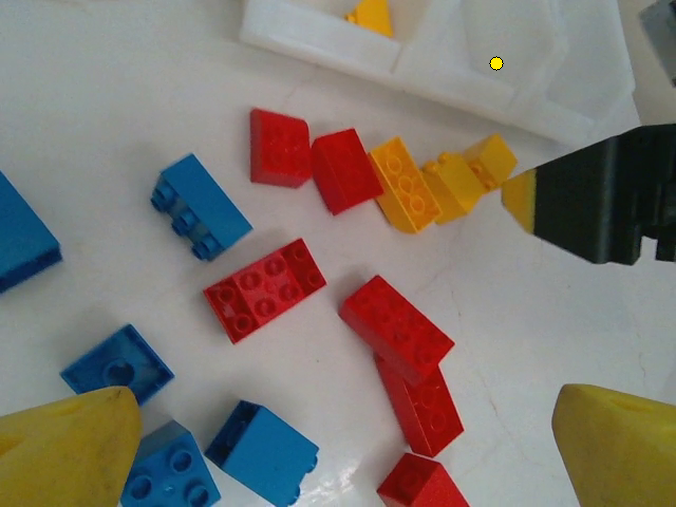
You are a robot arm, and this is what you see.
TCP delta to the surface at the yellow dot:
135 mm right, 65 mm up, 330 mm forward
